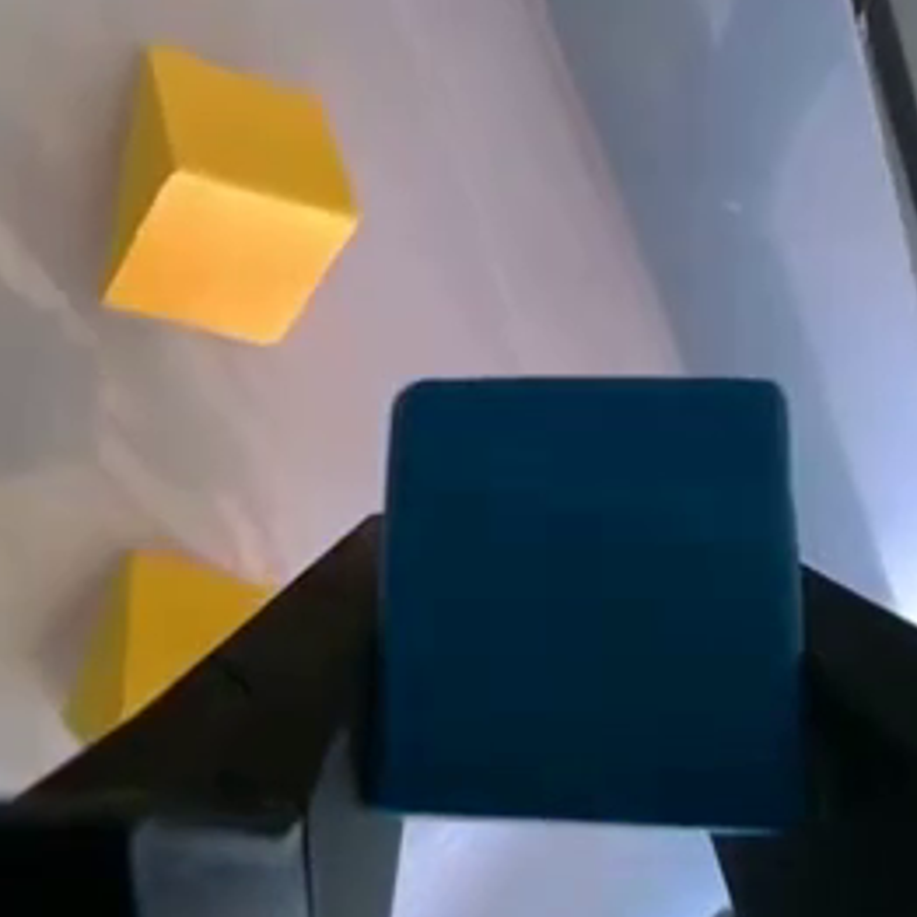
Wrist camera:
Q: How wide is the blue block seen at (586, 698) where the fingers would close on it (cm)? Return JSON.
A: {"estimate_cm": 2.9}
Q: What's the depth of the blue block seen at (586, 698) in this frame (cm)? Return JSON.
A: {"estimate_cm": 7.7}
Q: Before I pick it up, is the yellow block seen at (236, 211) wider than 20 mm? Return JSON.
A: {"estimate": true}
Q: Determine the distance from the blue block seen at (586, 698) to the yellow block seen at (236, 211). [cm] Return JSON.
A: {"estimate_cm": 10.9}
